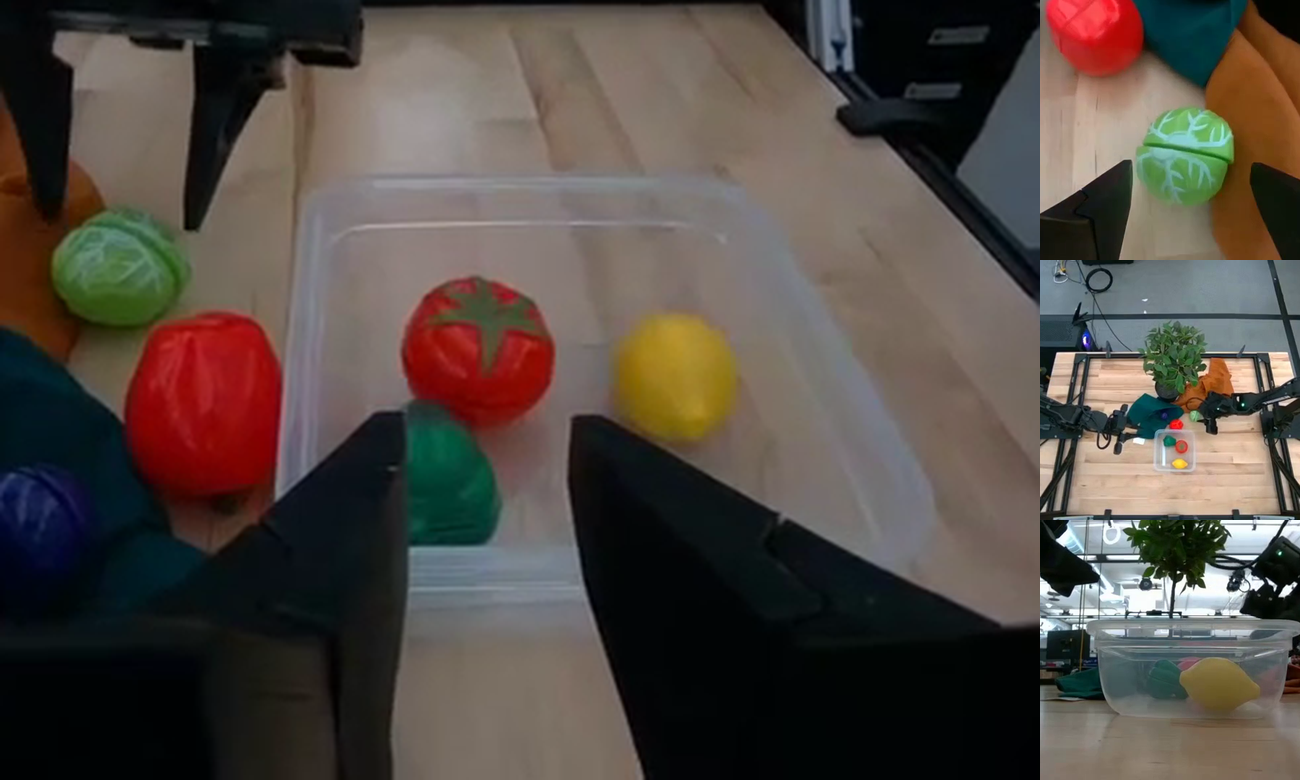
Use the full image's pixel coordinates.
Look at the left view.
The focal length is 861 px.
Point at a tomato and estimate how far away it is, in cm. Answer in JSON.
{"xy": [477, 345], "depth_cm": 28.6}
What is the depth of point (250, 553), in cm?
6.9
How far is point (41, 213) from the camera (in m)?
0.360
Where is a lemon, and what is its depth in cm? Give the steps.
Location: (678, 374)
Edge pixels: (614, 379), (739, 379)
Apparent size = 739 - 614 = 125 px
Physical size ≈ 4.3 cm
Distance = focal length * physical size / apparent size = 861 * 4.3 / 125 = 29.6 cm
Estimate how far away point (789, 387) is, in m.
0.341
